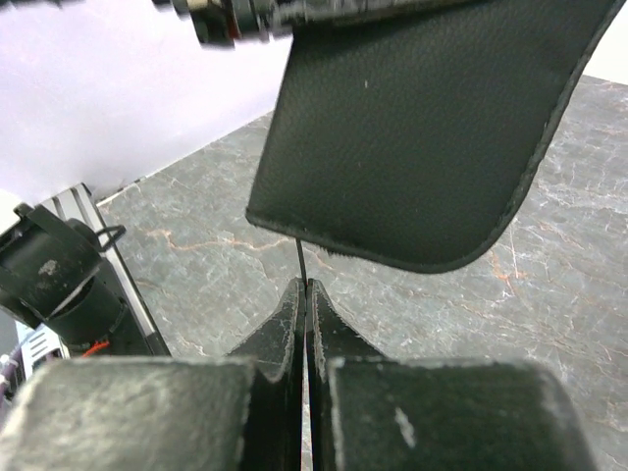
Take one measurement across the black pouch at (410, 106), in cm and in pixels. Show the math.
True size ≈ 8.8 cm
Edge pixels: (285, 72), (547, 145)
Apparent size = √((547 - 285)² + (145 - 72)²) = 272 px
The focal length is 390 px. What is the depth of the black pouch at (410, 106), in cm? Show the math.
Depth = focal length · true size / apparent size = 390 · 8.8 / 272 = 12.6 cm
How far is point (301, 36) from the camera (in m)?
0.112
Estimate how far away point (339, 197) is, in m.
0.127
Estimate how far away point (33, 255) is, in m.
0.303
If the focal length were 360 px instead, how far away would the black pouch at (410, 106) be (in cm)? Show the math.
Depth = focal length · true size / apparent size = 360 · 8.8 / 272 = 11.6 cm
